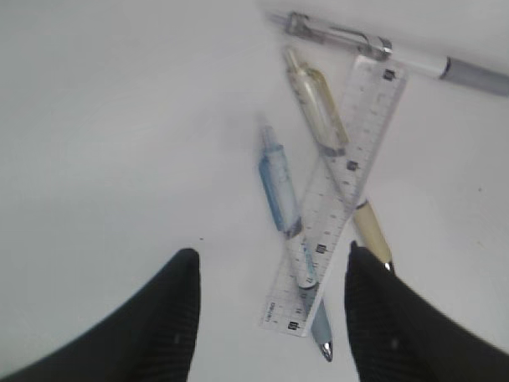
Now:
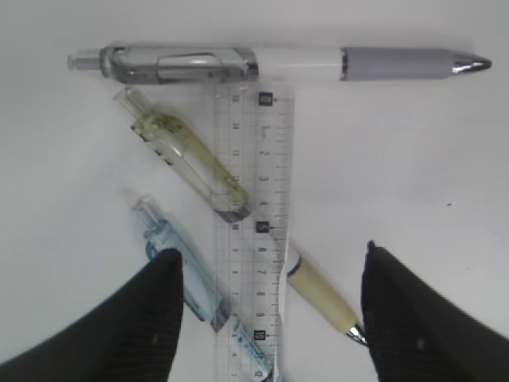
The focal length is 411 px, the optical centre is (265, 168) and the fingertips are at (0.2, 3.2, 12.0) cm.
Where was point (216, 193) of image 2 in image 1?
[328, 132]
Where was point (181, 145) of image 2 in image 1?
[317, 92]
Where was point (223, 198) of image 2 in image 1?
[332, 137]
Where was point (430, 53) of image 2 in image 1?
[503, 77]
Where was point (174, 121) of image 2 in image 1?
[318, 74]
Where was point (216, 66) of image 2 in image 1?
[364, 44]
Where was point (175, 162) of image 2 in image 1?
[308, 103]
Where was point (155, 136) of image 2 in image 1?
[302, 80]
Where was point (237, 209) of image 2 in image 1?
[338, 147]
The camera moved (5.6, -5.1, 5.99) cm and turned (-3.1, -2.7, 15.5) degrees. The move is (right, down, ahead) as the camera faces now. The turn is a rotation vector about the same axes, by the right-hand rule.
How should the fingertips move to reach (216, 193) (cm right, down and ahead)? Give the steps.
In image 1: (328, 132)
Lens distortion: small
Corrected for the turn = (328, 132) rotated by (3.1, 2.7, -15.5) degrees = (333, 91)
Parallax in x = 333 - 216 = 117 px
Pixels from centre = 333 - 265 = 68 px
Depth = (focal length * move right - pixels from centre * move ahead) / parallax = (411 * 5.6 - 68 * 5.99) / 117 = (2301.6 - 407.32) / 117 = 1894.28 / 117 = 16.2 cm
Right of the camera = (x - centre x) * depth / focal length = (216 - 265) * 16.2 / 411 = -1.9 cm
Down from the camera = (y - centre y) * depth / focal length = (193 - 168) * 16.2 / 411 = 1.0 cm
Offset = (right, down, depth) - fingertips = (-1.9, 1.0, 16.2) - (0.2, 3.2, 12.0) = (-2.1, -2.2, 4.2) cm
Is that point where the fingertips would close? no
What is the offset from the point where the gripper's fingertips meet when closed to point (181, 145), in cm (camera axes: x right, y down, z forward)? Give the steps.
In image 1: (317, 92)
Lens distortion: small
Corrected for the turn = (317, 92) rotated by (3.1, 2.7, -15.5) degrees = (312, 54)
Parallax in x = 312 - 181 = 131 px
Pixels from centre = 312 - 265 = 47 px
Depth = (focal length * move right - pixels from centre * move ahead) / parallax = (411 * 5.6 - 47 * 5.99) / 131 = (2301.6 - 281.53) / 131 = 2020.07 / 131 = 15.4 cm
Right of the camera = (x - centre x) * depth / focal length = (181 - 265) * 15.4 / 411 = -3.1 cm
Down from the camera = (y - centre y) * depth / focal length = (145 - 168) * 15.4 / 411 = -0.9 cm
Offset = (right, down, depth) - fingertips = (-3.1, -0.9, 15.4) - (0.2, 3.2, 12.0) = (-3.3, -4.1, 3.4) cm
Is that point where the fingertips would close? no
